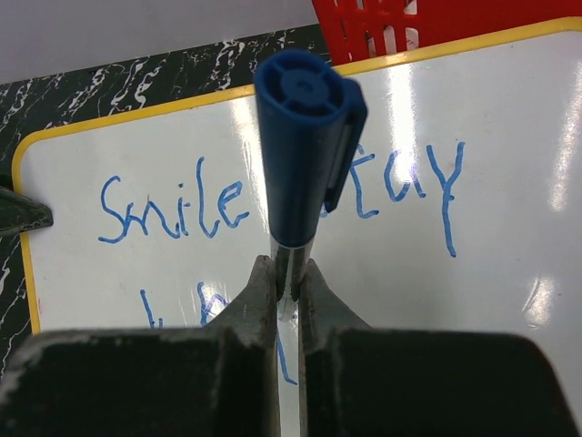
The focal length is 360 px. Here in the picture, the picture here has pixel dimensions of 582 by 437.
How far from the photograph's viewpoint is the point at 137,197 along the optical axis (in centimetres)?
21.7

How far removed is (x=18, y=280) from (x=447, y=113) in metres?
0.468

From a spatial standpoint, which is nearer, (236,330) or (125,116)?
(236,330)

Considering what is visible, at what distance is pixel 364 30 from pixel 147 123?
148 mm

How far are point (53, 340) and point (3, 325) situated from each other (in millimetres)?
457

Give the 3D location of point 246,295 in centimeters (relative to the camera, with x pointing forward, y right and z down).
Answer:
(10.3, -1.4, 2.1)

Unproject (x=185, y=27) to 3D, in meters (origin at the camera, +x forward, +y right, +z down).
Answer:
(0.534, -0.166, -0.294)

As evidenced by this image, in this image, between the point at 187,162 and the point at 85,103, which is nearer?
the point at 187,162

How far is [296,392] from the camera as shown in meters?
0.194

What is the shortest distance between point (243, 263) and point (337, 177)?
14.1cm

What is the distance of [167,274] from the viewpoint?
214 millimetres

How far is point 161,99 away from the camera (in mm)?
510

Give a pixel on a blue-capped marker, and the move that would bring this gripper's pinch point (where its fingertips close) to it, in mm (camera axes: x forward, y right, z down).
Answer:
(305, 137), offset (-100, 3, -31)

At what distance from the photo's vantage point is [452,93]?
0.171m

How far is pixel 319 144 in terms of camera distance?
0.051 meters

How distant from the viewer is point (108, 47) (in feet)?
1.889

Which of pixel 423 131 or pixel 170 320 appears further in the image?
pixel 170 320

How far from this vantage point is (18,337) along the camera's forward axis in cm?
36.3
